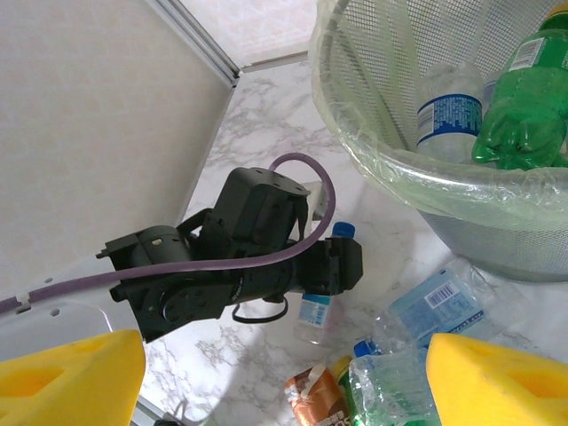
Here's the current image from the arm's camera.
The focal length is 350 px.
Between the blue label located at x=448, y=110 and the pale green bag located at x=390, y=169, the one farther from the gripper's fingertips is the blue label.
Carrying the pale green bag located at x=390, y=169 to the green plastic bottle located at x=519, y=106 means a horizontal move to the right in the frame.
